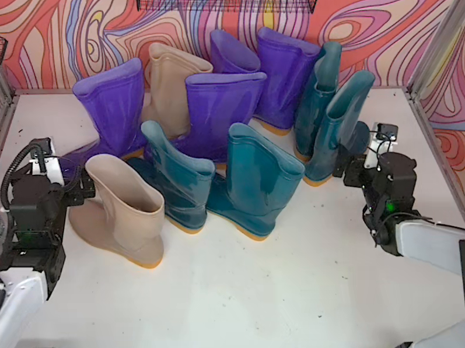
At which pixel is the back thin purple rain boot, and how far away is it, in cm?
(228, 53), 98.2 cm
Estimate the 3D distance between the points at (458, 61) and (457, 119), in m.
0.148
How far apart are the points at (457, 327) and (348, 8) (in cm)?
76.6
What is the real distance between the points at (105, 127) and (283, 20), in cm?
53.9
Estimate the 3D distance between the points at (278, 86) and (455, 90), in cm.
47.8
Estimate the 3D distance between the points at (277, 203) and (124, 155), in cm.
39.2
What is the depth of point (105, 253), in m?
0.909
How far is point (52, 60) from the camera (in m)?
1.189
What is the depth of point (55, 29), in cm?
111.5
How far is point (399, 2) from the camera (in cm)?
105.4
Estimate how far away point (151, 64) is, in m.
0.928
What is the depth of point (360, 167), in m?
0.844
